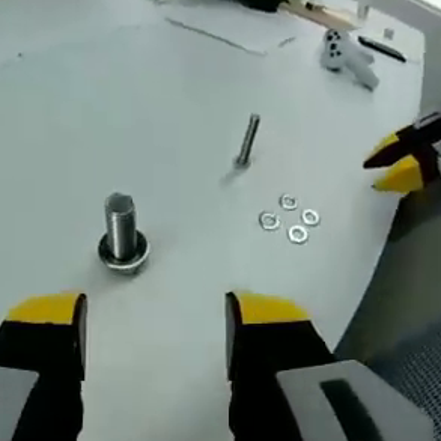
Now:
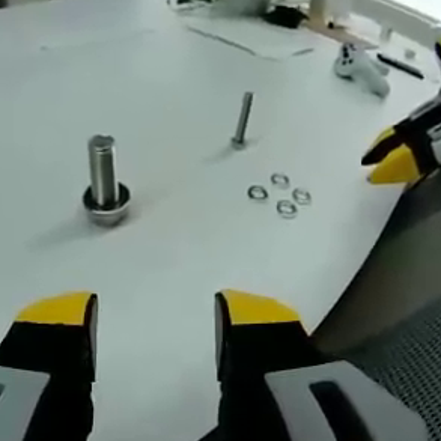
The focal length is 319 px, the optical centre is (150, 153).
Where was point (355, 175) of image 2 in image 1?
[359, 182]
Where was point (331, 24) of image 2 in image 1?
[309, 5]
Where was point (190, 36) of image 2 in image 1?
[171, 31]
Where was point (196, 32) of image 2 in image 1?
[177, 25]
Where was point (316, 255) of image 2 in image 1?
[328, 279]
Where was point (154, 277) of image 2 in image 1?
[182, 325]
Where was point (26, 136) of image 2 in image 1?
[18, 171]
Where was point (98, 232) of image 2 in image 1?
[118, 282]
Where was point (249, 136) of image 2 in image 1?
[252, 154]
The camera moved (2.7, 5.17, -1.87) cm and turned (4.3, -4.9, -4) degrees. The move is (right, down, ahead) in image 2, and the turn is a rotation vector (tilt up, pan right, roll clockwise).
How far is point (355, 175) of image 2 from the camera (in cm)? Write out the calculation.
In image 1: (359, 182)
Lens distortion: too large to triangulate
Depth ≈ 29.9 cm
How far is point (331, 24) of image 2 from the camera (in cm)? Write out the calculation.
In image 1: (309, 5)
Lens distortion: too large to triangulate
Depth ≈ 97.1 cm
